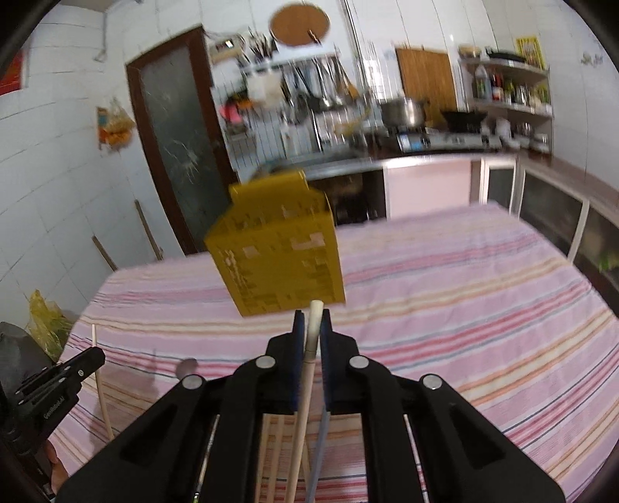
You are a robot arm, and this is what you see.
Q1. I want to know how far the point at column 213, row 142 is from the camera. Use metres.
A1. About 1.365 metres

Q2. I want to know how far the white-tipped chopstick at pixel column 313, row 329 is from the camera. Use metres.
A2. About 0.116 metres

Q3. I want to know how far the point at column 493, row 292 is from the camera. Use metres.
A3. About 0.253 metres

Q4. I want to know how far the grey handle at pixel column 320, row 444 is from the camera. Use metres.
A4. About 0.163 metres

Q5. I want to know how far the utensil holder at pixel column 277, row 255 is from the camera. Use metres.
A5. About 0.275 metres

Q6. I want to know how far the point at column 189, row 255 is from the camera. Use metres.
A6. About 1.814 metres

